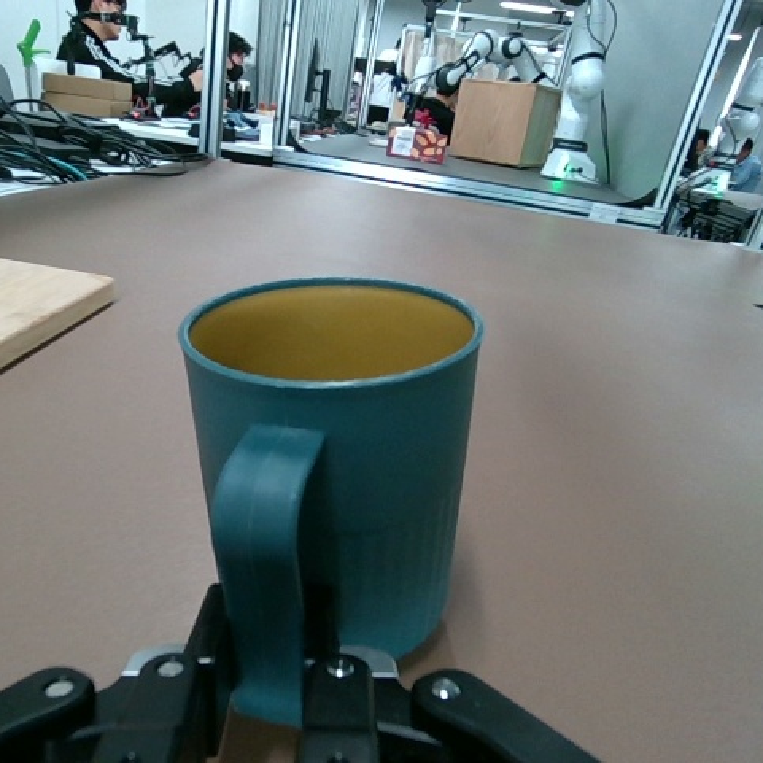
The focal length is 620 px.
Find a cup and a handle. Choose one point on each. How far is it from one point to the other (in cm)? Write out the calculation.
Cup: at (336, 461), depth ≈ 14.2 cm
Handle: at (267, 573), depth ≈ 12.5 cm
Difference across the image ≈ 2.5 cm
Depth difference = 14.2 − 12.5 = 1.7 cm
Straight-line distance = √(difference across the image² + depth difference²) = √(2.5² + 1.7²) = 3.0 cm
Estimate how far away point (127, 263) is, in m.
0.541
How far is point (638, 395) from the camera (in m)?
0.417
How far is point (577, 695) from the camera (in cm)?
18.4
